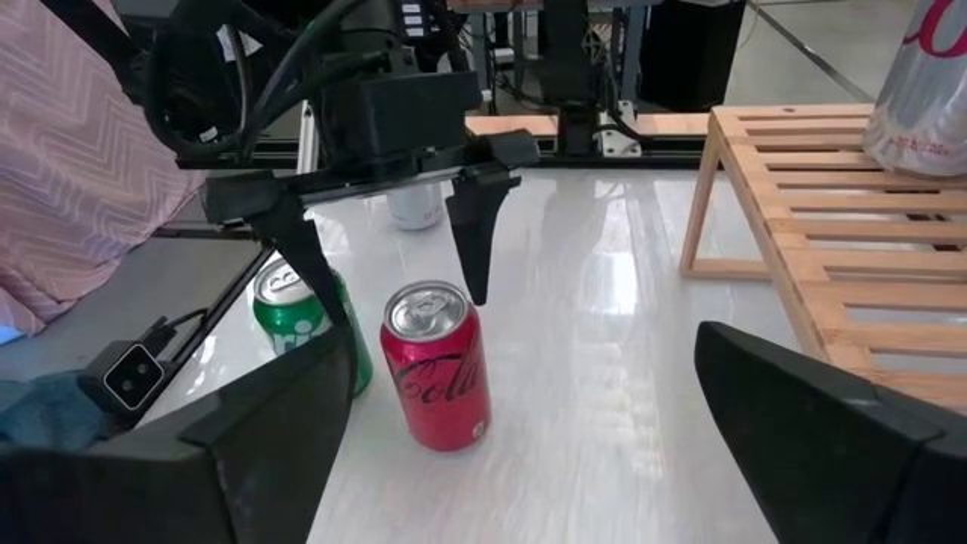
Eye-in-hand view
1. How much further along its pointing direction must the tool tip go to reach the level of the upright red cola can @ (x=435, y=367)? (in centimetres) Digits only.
15.7
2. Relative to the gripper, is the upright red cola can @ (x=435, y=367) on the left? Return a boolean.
true
